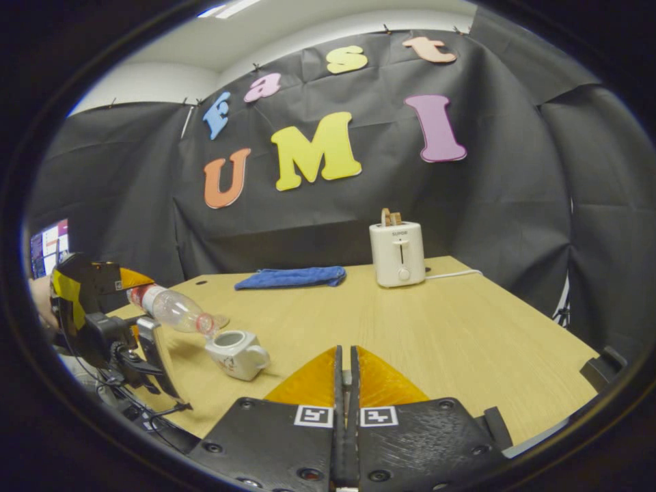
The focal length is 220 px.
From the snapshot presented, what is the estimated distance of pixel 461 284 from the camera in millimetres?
420

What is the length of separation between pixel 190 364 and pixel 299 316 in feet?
0.795

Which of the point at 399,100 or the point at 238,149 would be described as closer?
the point at 399,100

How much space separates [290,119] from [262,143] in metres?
0.182

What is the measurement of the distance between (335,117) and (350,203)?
0.414 metres

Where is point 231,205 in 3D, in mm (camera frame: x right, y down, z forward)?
(-461, -219, 945)

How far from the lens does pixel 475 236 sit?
23.35 inches

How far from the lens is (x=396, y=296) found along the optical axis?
43.8 centimetres

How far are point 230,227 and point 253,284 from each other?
432 mm

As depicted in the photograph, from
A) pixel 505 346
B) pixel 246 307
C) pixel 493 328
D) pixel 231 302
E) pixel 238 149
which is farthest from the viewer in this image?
pixel 238 149

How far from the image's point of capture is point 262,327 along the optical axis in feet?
1.233

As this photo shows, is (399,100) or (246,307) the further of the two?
(399,100)

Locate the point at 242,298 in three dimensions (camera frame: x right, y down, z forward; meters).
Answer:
(-0.244, 0.165, 0.564)

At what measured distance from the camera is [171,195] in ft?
3.527

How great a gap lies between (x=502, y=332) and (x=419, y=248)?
30.4 cm

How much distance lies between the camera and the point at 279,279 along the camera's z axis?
25.07 inches

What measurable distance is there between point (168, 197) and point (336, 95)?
1.144m

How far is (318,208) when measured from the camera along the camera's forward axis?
0.789 m

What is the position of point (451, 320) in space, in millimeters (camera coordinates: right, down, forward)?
(191, 132, 284)

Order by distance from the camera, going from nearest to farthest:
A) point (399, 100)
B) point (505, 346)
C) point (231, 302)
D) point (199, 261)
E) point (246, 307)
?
point (505, 346) → point (246, 307) → point (231, 302) → point (399, 100) → point (199, 261)

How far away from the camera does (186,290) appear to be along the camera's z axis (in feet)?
2.394

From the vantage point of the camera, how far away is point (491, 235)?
556 millimetres

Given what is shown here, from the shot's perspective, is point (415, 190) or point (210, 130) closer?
point (415, 190)
